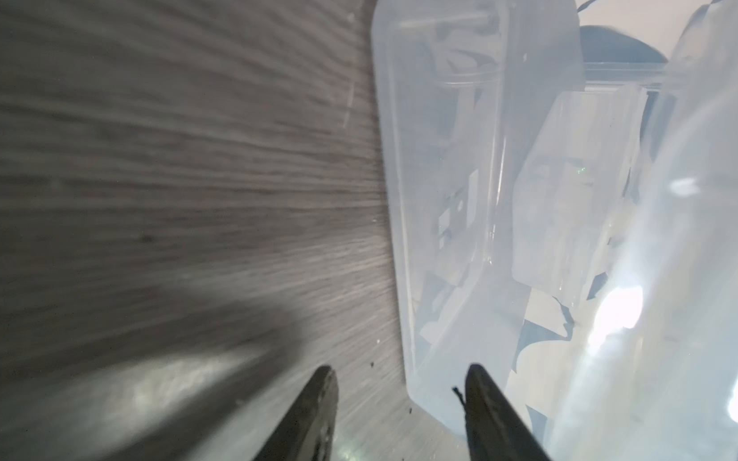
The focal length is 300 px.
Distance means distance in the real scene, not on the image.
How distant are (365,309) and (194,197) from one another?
80 mm

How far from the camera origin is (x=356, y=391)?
0.454 feet

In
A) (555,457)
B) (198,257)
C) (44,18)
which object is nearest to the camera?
(44,18)

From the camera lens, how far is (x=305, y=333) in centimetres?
10.2

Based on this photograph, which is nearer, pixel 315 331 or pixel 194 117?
pixel 194 117

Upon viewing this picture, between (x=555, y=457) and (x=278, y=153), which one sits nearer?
(x=278, y=153)

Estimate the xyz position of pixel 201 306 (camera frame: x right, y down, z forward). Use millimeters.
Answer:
(-37, 16, 72)

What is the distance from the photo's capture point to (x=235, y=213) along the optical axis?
0.07 meters

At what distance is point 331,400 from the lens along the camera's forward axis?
0.09 m

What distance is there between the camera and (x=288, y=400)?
104mm

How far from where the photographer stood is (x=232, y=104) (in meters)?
0.06

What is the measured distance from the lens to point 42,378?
0.181 feet

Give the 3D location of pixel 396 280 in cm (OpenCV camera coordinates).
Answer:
(1.3, 2.1, 13.9)

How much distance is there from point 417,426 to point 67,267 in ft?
0.74

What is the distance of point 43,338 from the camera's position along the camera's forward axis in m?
0.05

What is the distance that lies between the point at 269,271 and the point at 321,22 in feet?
0.20

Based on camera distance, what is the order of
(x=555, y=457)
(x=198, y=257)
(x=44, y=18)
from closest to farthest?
(x=44, y=18) → (x=198, y=257) → (x=555, y=457)

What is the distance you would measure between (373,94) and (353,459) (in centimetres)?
15.8

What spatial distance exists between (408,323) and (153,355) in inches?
4.47

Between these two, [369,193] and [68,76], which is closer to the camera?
[68,76]

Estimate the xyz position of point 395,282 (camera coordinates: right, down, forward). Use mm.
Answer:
(13, 22, 139)

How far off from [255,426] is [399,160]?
9.3 centimetres

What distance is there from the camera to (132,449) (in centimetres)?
7.0
